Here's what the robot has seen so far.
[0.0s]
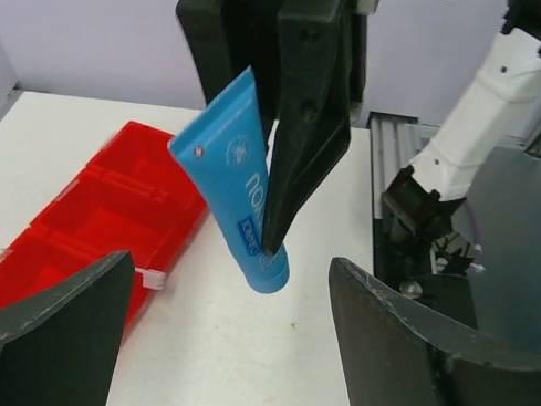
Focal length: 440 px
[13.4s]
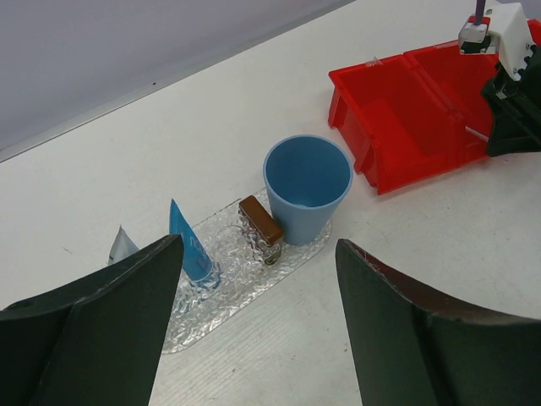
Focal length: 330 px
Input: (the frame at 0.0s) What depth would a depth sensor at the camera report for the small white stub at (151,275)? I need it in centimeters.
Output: ~54.3 centimeters
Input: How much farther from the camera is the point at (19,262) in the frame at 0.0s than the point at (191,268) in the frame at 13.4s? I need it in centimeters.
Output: 23.3 centimeters
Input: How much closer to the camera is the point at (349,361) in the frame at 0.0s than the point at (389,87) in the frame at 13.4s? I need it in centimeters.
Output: 39.3 centimeters
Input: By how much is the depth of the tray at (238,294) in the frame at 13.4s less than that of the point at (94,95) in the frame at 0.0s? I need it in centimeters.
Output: 50.4 centimeters
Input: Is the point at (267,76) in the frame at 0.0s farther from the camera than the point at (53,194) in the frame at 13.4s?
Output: no
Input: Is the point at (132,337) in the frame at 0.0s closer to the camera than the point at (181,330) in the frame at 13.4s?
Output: no
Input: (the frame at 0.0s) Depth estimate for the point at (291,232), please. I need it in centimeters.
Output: ~67.8 centimeters
